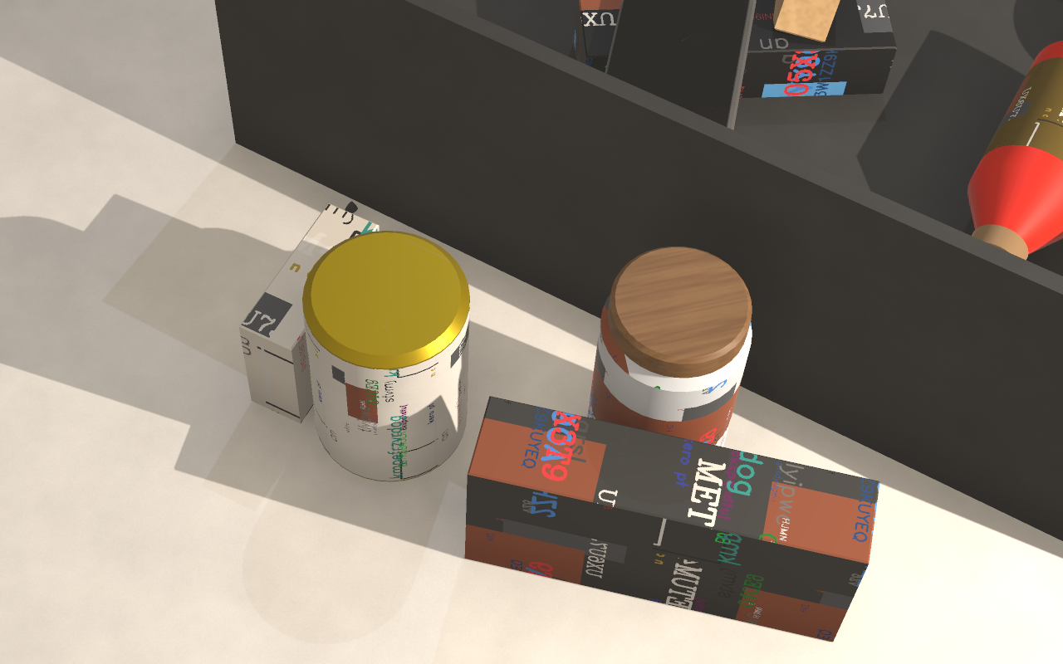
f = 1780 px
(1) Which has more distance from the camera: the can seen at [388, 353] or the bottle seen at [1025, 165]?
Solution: the bottle
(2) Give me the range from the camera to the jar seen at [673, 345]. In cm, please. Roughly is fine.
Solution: 75 cm
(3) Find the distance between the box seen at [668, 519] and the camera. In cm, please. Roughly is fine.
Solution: 76 cm
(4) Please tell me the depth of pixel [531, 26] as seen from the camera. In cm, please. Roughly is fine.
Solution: 102 cm
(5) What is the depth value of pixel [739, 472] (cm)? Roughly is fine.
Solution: 77 cm
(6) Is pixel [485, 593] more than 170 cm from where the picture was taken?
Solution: no
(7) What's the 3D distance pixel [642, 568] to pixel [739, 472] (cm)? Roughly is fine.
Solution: 7 cm
